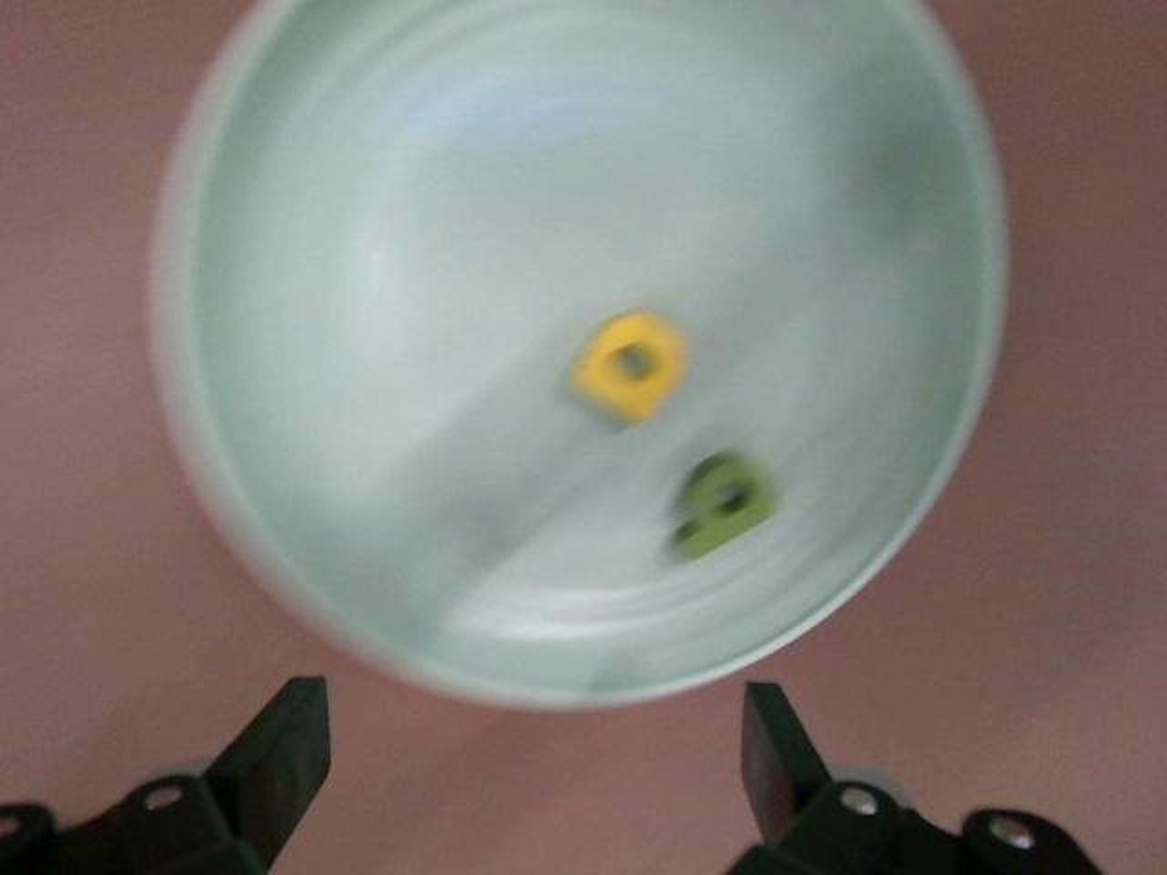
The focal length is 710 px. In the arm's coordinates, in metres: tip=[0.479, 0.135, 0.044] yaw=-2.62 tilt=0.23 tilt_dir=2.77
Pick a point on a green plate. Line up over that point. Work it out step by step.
Green plate: pixel (365, 276)
Going straight down, the gripper lands at: (527, 602)
Offset right in the picture ≈ -0.037 m
Offset up in the picture ≈ 0.094 m
Picture right, in the arm's axes = (cos(yaw), sin(yaw)) = (cos(-2.62), sin(-2.62)) = (-0.867, -0.498)
Picture up, in the arm's axes = (-sin(yaw), cos(yaw)) = (0.498, -0.867)
Move = offset right × picture right + offset up × picture up = -0.037 × (-0.867, -0.498) + 0.094 × (0.498, -0.867) = (0.079, -0.063) m
Goal = tip + move = (0.479, 0.135) + (0.079, -0.063) = (0.558, 0.072) m
Distance to move = √(0.079² + (-0.063)²) = 0.101 m
Already lined up (within 0.02 m)? 0.101 ≥ 0.02, so no
